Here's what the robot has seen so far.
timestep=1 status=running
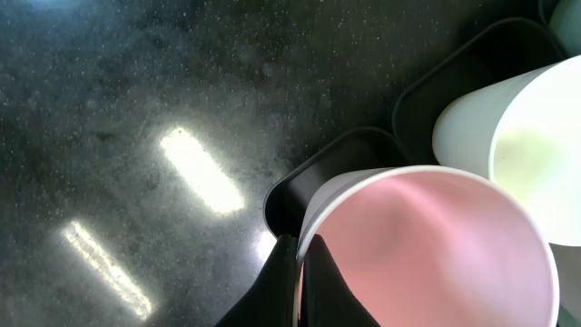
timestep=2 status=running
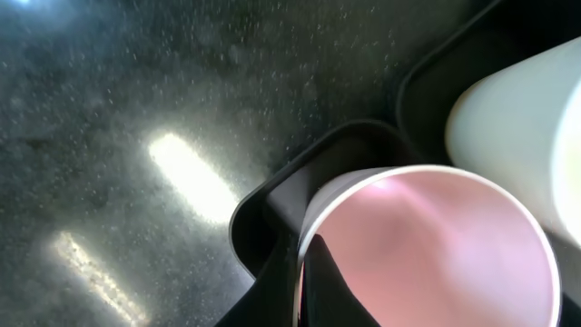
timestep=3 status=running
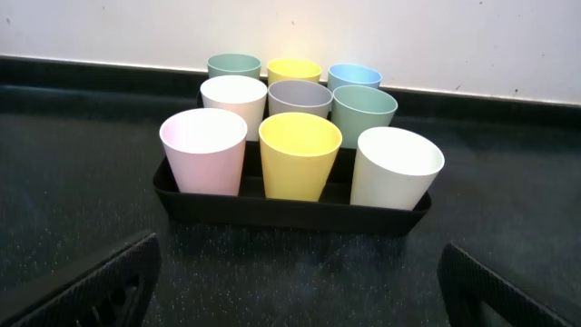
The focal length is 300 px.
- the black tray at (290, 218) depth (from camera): 11.1 inches
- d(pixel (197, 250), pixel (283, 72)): 11.7 inches
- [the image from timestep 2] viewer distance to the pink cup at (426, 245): 5.2 inches
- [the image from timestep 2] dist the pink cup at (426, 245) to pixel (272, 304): 3.7 inches
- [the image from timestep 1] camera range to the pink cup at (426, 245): 5.6 inches
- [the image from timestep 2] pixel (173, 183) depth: 6.7 inches
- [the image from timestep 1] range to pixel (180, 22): 7.8 inches
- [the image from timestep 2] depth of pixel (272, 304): 2.5 inches
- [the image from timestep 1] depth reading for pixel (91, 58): 8.1 inches
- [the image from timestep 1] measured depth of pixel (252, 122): 8.1 inches
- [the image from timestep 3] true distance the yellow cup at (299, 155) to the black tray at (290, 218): 2.8 inches
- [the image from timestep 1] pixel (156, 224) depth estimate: 8.8 inches
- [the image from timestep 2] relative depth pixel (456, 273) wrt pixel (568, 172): 1.7 inches
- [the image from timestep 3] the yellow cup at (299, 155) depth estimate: 9.6 inches
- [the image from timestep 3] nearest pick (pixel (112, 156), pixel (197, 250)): Pixel (197, 250)
